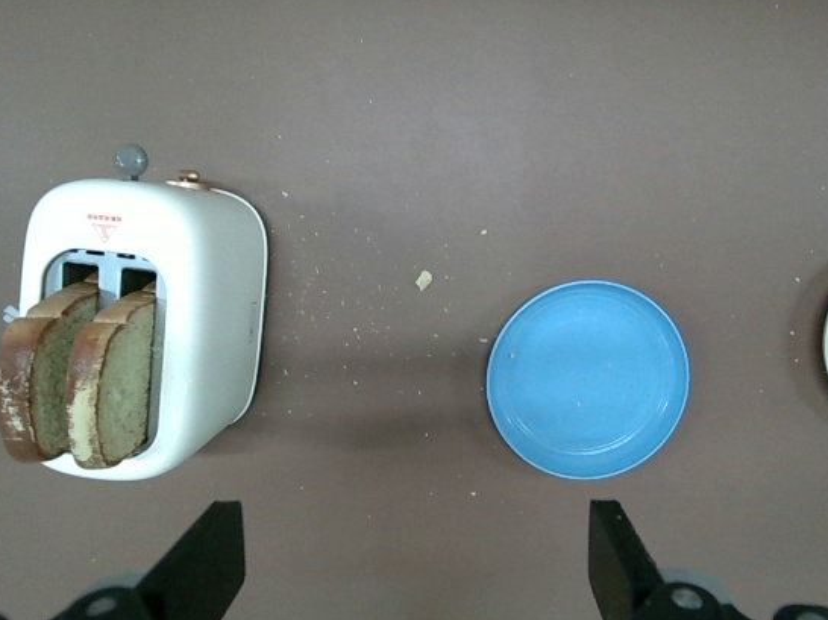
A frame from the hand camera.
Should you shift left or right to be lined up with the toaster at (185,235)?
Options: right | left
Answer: left
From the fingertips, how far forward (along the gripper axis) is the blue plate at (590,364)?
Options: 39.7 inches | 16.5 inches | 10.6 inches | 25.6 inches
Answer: 16.5 inches
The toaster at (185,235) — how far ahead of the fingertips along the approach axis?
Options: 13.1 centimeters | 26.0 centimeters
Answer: 26.0 centimeters
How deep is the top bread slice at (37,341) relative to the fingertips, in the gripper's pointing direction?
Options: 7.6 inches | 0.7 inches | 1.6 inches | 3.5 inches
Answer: 7.6 inches
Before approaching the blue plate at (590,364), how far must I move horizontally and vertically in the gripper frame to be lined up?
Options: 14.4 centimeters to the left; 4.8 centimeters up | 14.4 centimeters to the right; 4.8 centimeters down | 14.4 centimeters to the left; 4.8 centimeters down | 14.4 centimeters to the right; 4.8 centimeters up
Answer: 14.4 centimeters to the right; 4.8 centimeters down
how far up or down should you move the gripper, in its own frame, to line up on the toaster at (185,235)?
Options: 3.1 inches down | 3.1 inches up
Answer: 3.1 inches up
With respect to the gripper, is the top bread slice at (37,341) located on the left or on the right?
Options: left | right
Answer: left
